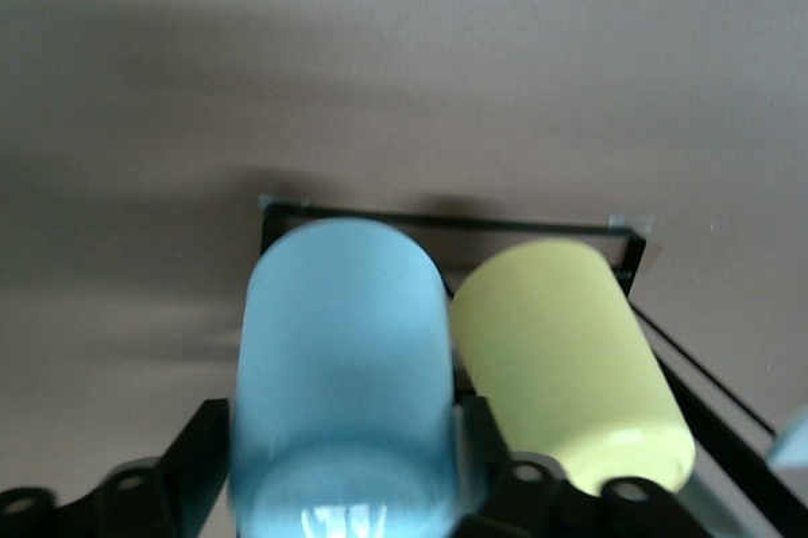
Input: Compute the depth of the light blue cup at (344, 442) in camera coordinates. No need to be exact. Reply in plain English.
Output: The depth is 12 cm.
